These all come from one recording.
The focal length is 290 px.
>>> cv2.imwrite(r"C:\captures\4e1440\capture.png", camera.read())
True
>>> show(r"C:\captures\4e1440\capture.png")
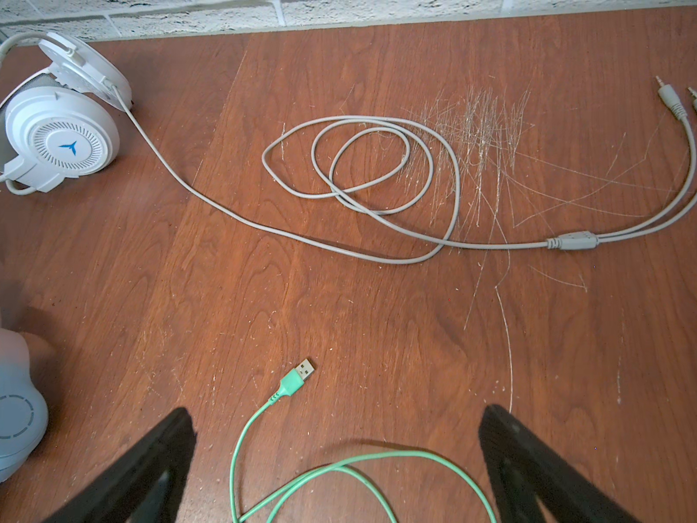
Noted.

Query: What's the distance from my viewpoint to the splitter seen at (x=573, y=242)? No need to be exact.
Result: 0.25m
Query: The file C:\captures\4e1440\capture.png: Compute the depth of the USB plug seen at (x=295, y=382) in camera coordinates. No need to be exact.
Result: 0.25m
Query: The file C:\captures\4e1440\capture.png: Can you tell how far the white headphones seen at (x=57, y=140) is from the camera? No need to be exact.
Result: 0.31m
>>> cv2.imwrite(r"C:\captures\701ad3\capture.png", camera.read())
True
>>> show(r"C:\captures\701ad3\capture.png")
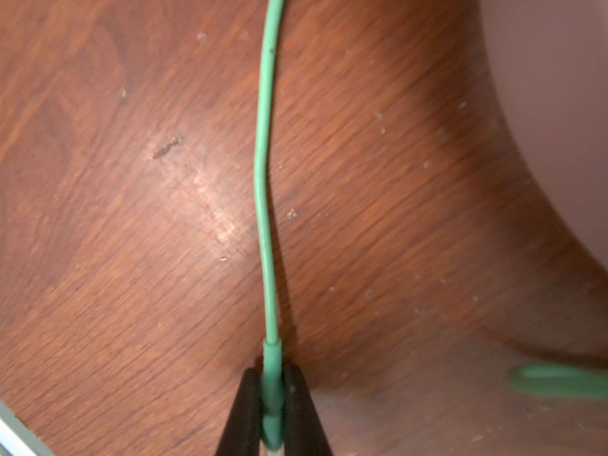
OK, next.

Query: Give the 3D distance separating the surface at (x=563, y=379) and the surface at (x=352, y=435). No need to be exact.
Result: 0.06m
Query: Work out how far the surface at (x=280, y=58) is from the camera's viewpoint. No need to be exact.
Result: 0.07m
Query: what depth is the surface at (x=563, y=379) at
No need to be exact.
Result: 0.09m
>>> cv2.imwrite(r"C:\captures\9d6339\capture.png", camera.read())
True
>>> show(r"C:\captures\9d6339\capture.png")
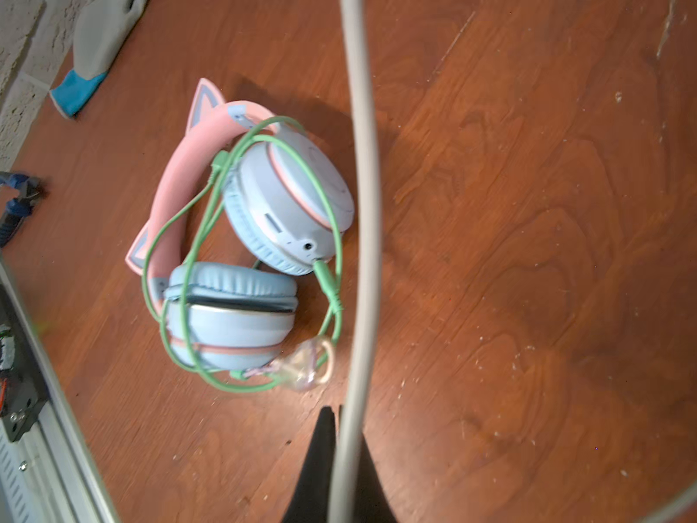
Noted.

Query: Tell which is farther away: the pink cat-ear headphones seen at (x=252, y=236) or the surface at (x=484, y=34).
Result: the surface at (x=484, y=34)
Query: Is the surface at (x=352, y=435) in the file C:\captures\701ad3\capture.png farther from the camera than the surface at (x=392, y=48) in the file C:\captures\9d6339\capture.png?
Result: nope
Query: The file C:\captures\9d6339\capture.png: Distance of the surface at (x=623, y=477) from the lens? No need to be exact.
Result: 0.15m
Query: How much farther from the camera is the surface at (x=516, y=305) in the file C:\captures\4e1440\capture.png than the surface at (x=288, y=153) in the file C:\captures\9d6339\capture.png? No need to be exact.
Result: 0.10m
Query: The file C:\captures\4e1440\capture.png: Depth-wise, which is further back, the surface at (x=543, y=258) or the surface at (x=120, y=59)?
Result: the surface at (x=120, y=59)
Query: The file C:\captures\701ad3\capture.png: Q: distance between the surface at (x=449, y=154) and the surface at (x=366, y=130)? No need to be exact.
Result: 0.02m
